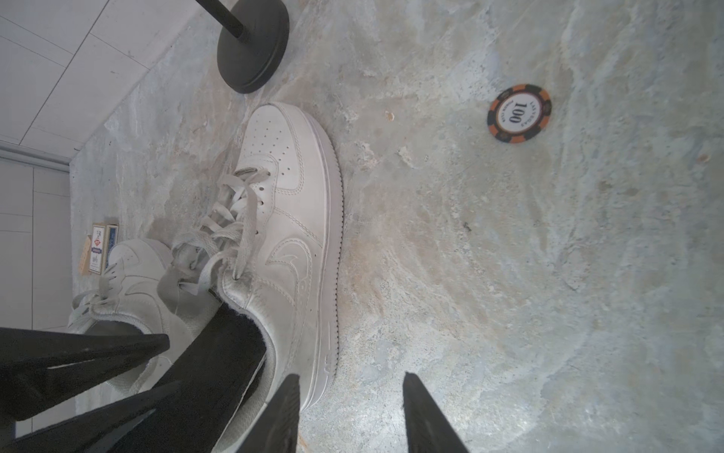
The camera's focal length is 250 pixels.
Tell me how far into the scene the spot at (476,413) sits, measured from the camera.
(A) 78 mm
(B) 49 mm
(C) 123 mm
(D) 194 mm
D

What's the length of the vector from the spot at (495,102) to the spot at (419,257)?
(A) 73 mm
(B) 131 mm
B

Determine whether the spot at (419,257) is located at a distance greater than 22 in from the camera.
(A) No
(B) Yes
A

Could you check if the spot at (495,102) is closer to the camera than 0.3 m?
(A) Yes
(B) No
A

